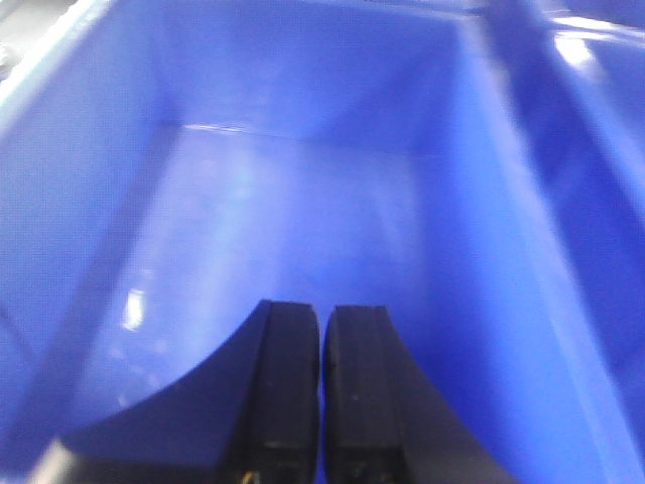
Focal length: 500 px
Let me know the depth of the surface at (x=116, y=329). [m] 0.402 m
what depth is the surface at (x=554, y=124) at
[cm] 49.2 cm
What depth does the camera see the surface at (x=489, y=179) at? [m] 0.371 m
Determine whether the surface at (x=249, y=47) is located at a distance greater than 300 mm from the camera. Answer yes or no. yes
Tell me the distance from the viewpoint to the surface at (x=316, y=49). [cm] 52.4 cm
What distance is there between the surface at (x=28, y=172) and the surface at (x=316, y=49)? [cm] 30.9 cm
